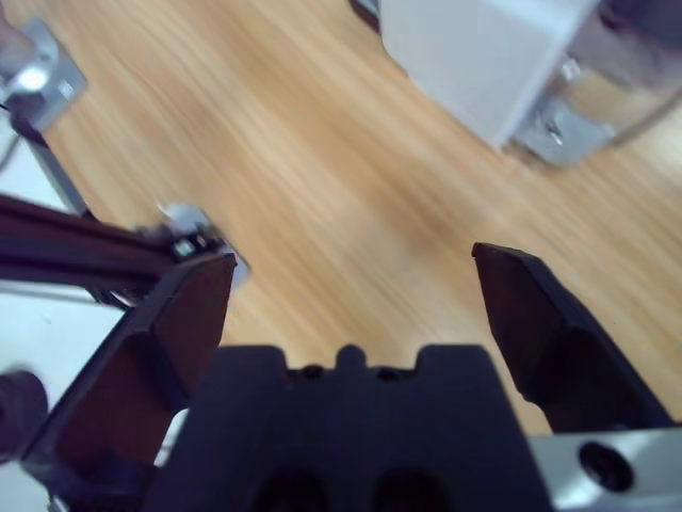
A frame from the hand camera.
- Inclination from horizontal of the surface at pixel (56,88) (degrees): 6
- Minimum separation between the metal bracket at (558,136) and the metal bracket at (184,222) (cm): 29
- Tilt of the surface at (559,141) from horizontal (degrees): 90
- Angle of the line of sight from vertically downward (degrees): 15
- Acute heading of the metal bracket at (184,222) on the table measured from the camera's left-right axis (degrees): 40
